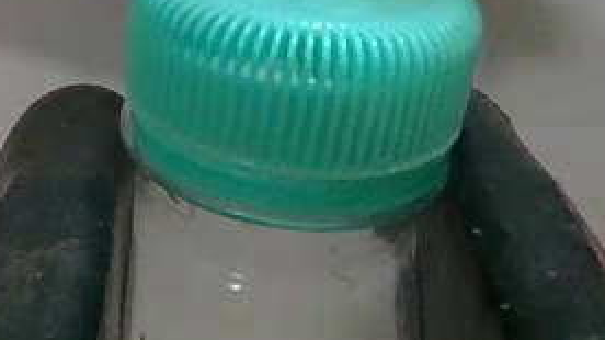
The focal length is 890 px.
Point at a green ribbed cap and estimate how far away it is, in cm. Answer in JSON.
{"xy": [299, 69], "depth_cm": 6.7}
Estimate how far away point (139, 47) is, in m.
0.077
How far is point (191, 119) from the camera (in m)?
0.071
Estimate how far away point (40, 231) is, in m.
0.066
